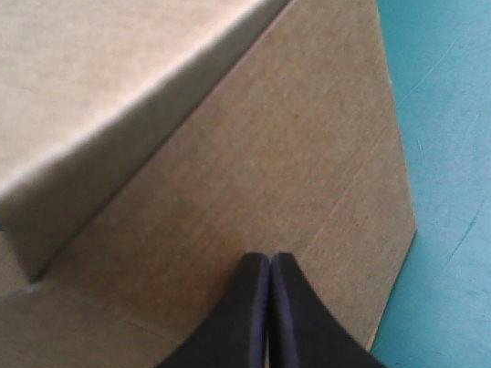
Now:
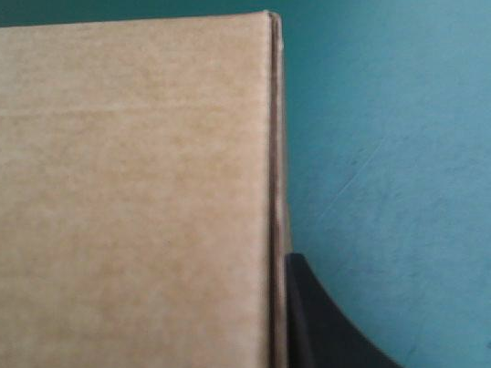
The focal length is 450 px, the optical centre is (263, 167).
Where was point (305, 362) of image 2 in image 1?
on the gripper
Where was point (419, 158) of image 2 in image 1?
[485, 59]
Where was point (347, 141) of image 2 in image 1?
[414, 51]
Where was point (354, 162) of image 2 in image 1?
[420, 68]
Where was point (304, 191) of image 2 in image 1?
hidden
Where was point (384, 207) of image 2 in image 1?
[449, 103]
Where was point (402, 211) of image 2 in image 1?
[466, 106]
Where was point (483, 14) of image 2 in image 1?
out of view
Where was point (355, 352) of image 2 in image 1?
on the gripper
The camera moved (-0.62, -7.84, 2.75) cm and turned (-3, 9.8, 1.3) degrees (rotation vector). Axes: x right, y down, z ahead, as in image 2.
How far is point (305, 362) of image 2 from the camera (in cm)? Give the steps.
In image 1: it moves with the camera, so can't triangulate
Depth ≈ 7.2 cm
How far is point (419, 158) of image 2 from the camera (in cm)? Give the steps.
In image 1: (485, 59)
Lens distortion: small
With the camera's turn undone = (485, 59) rotated by (3, -9.8, -1.3) degrees = (396, 38)
Parallax in y = 38 − 158 = -120 px
Pixels from centre = 38 − 167 = -129 px
Depth = (focal length × move down − pixels from centre × move ahead) ÷ parallax = (450 × (-7.84) − (-129) × 2.75) ÷ (-120) = (-3528 − (-354.75)) ÷ (-120) = -3173.25 ÷ (-120) = 26.4 cm
